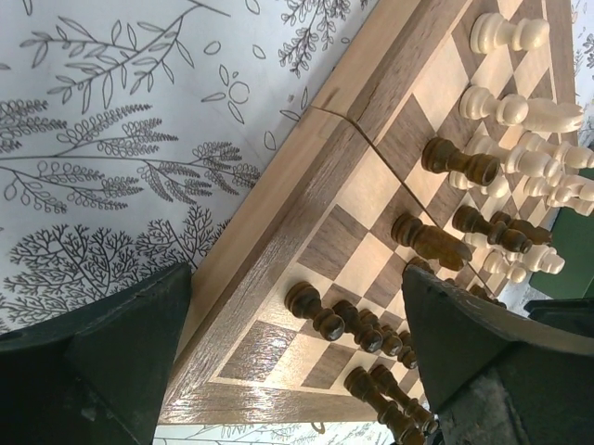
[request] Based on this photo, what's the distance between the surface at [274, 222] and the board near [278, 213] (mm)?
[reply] 4mm
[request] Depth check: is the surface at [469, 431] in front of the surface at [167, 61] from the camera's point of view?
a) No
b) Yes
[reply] b
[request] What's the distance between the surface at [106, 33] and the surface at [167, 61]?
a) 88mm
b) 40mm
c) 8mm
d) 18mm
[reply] d
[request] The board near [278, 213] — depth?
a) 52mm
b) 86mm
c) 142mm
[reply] c
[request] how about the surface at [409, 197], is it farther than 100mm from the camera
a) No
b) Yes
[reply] b
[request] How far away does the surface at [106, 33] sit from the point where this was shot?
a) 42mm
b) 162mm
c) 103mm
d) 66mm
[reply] c
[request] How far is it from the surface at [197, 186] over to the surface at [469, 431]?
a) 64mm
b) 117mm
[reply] b
